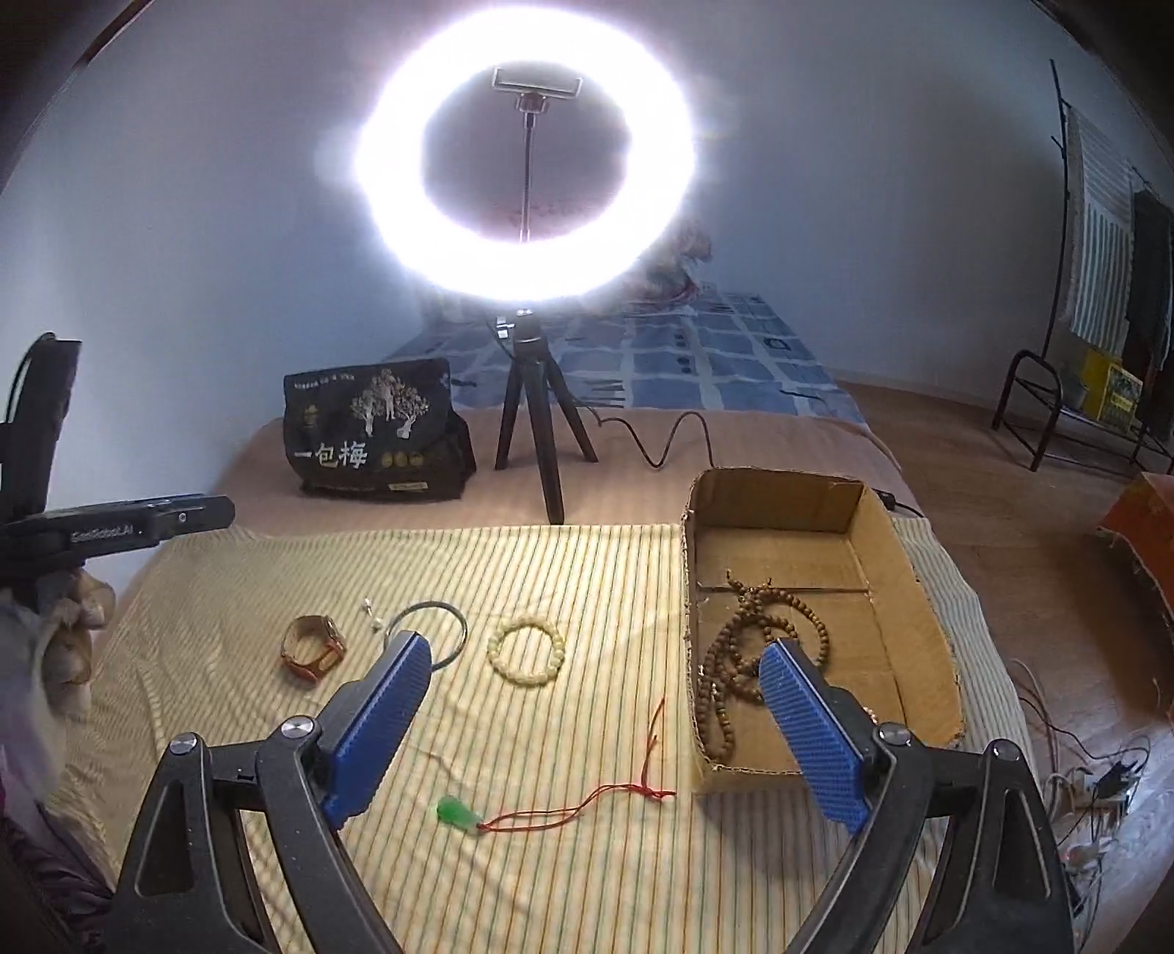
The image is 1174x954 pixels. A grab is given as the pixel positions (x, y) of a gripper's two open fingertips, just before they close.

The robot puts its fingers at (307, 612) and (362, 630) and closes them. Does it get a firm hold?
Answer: No

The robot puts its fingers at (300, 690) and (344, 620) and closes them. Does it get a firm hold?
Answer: Yes

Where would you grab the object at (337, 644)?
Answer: [[280, 676], [346, 621]]

